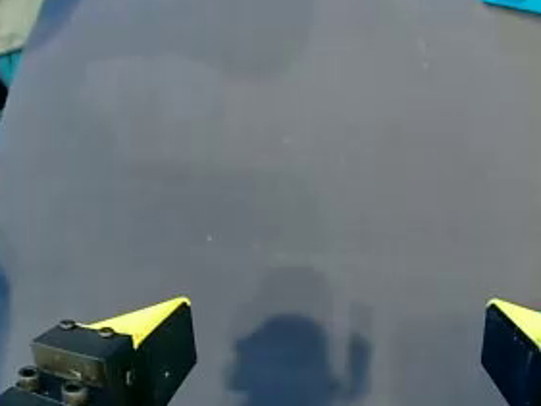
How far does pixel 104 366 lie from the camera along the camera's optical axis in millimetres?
73

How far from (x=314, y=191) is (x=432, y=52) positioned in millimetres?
224

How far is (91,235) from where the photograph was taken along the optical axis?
414mm

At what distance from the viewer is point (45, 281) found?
0.406 m

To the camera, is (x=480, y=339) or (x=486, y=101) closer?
(x=480, y=339)

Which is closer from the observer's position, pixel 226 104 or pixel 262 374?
pixel 262 374

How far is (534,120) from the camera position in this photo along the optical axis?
409 mm

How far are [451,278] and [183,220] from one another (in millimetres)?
278

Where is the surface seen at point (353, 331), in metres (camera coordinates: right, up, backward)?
(0.077, -0.127, -0.377)

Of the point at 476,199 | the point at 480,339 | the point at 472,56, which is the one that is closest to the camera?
the point at 480,339

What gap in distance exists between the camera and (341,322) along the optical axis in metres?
0.380

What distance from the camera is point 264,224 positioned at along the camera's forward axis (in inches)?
15.96

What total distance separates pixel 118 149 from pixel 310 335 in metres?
0.284

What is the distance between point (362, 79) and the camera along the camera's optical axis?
0.432 meters

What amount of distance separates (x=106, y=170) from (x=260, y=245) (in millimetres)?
191

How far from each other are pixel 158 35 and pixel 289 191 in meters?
0.257

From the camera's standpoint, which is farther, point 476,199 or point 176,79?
point 176,79

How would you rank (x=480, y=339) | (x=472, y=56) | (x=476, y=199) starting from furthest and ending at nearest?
(x=472, y=56), (x=476, y=199), (x=480, y=339)

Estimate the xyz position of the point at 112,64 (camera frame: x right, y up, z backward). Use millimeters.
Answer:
(-202, 164, -458)

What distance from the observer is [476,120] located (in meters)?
0.414

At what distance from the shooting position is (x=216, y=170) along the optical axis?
0.420 meters

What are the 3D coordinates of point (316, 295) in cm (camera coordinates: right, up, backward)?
(4.3, -9.0, -38.7)

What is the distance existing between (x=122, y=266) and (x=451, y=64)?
17.27 inches
